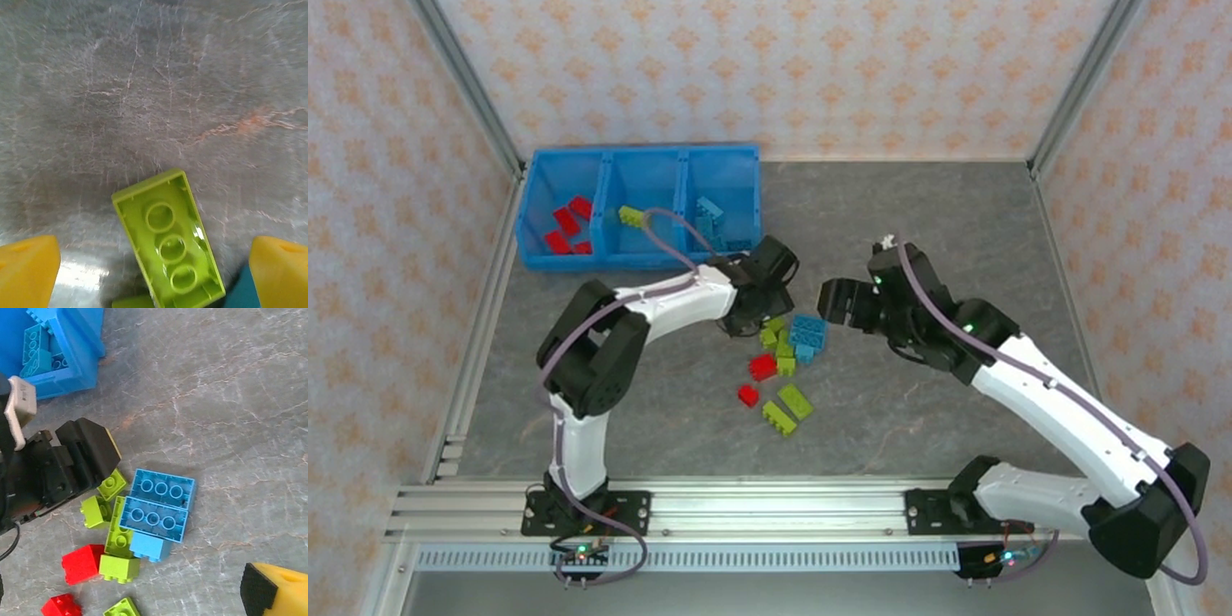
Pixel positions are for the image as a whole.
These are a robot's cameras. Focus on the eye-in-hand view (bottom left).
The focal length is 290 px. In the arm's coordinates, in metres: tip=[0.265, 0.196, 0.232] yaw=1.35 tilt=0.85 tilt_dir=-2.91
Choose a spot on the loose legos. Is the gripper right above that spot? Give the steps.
Loose legos: pixel (157, 505)
Going straight down, the gripper lands at: (220, 559)
Offset right in the picture ≈ -0.054 m
Offset up in the picture ≈ 0.053 m
Picture right, in the arm's axes = (cos(yaw), sin(yaw)) = (cos(1.35), sin(1.35)) = (0.219, 0.976)
Picture up, in the arm's axes = (-sin(yaw), cos(yaw)) = (-0.976, 0.219)
Move = offset right × picture right + offset up × picture up = -0.054 × (0.219, 0.976) + 0.053 × (-0.976, 0.219) = (-0.064, -0.041) m
New position = tip + move = (0.265, 0.196) + (-0.064, -0.041) = (0.201, 0.155) m
Distance to move = √((-0.064)² + (-0.041)²) = 0.076 m
Lined up (within 0.02 m)? 0.076 ≥ 0.02, so no
